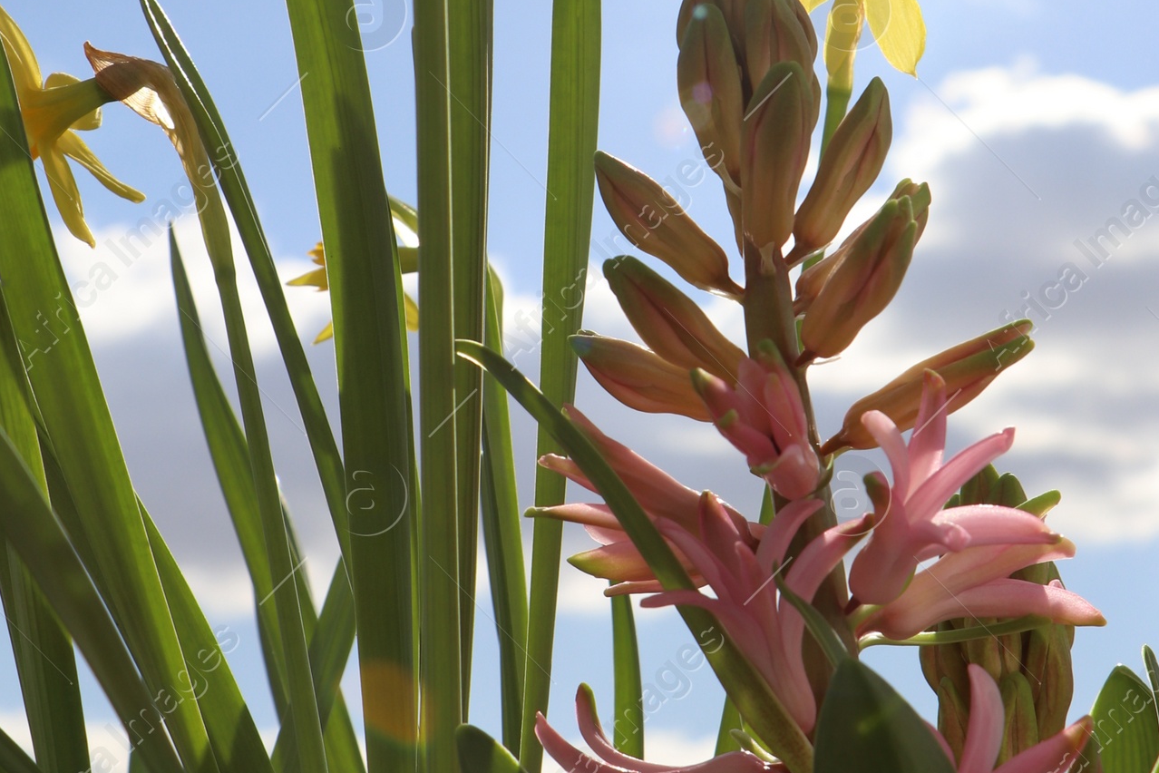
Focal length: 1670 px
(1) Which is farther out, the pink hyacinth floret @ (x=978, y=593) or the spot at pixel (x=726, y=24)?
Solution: the spot at pixel (x=726, y=24)
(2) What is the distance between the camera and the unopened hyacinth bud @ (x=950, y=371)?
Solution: approx. 22.2 centimeters
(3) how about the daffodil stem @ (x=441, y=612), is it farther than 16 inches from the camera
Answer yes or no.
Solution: no
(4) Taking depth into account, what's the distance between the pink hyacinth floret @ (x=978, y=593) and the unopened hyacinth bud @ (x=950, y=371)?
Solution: approx. 3.0 centimeters
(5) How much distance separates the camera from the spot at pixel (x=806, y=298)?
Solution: approx. 23.3 centimeters
